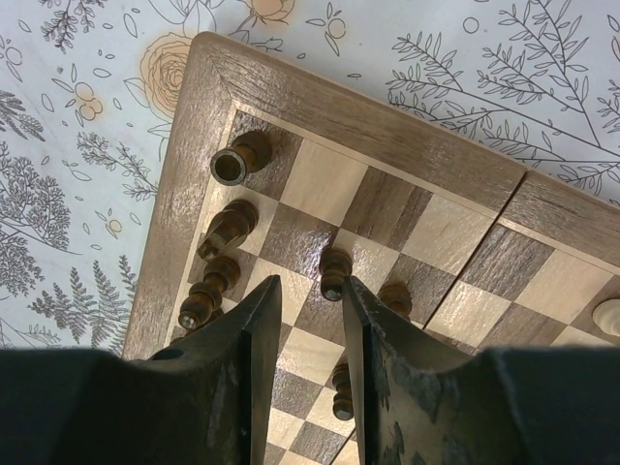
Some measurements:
Prompt: Need the farther of pixel [397, 344] and pixel [475, 24] from the camera.
Response: pixel [475, 24]

Prompt: please estimate depth for pixel [478, 116]
(in centimetres)
Response: approx. 16.9 cm

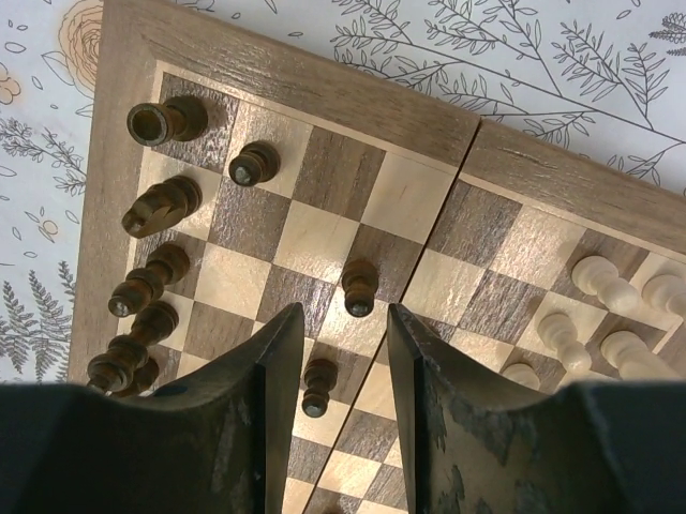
Prompt: please estimate depth for pixel [120, 102]
(in centimetres)
Response: approx. 16.1 cm

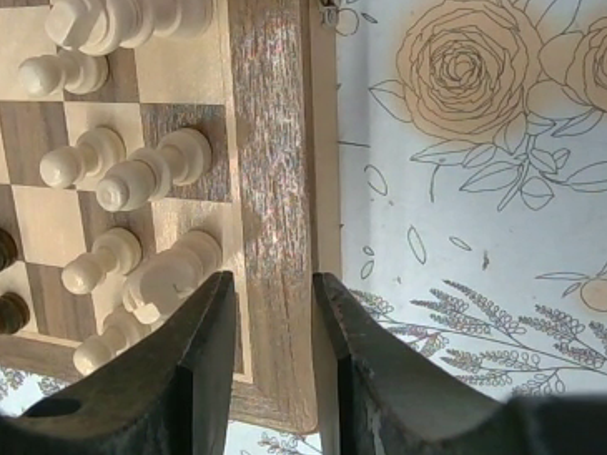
Prompt: please estimate depth for pixel [361, 281]
(in centimetres)
Response: approx. 22.3 cm

